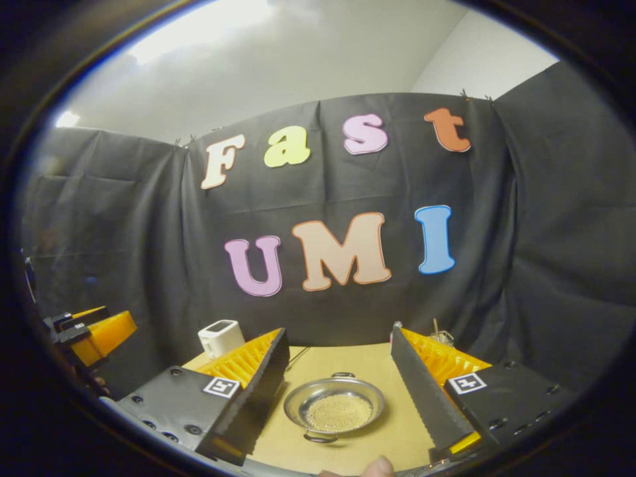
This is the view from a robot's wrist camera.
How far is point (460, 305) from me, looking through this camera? 76.8cm
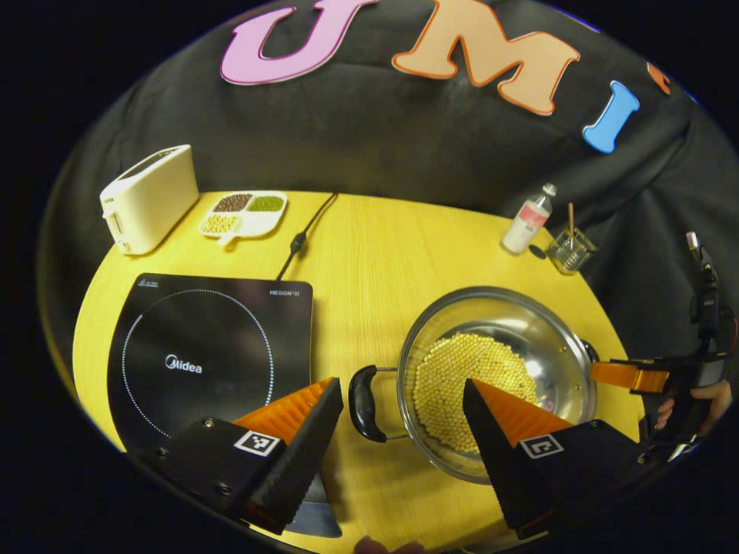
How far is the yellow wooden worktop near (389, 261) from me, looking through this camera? 38.9cm
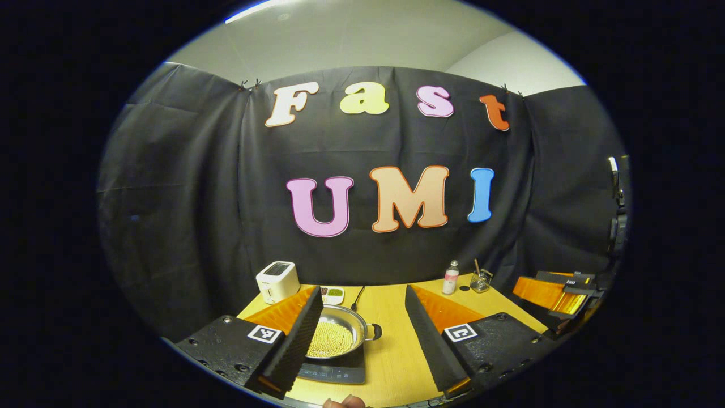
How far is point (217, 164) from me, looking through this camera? 64.5cm
